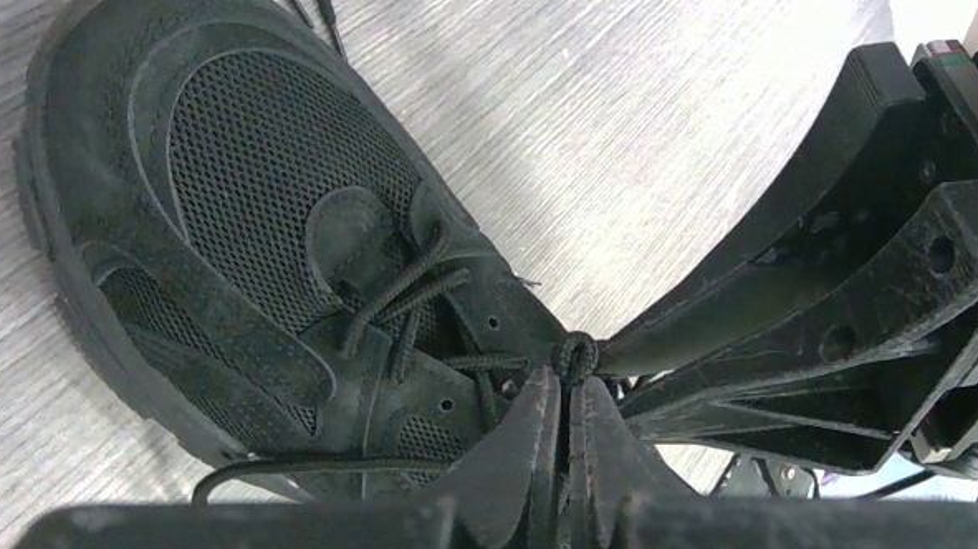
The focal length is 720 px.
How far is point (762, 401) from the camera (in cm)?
19.2
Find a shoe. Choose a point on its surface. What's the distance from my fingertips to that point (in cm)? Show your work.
Where the fingertips would meet: at (557, 381), depth ≈ 14.9 cm
Shoe: at (302, 311), depth ≈ 17.9 cm
Ahead = object depth - fingertip depth = 17.9 - 14.9 = 3.0 cm
Right of the fingertips ≈ -6.5 cm
Down from the fingertips ≈ -1.4 cm
Distance = sqrt(ahead^2 + right^2 + down^2) = sqrt(3.0^2 + (-6.5)^2 + (-1.4)^2) = 7.3 cm
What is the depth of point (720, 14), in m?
0.415
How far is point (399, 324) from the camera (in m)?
0.193
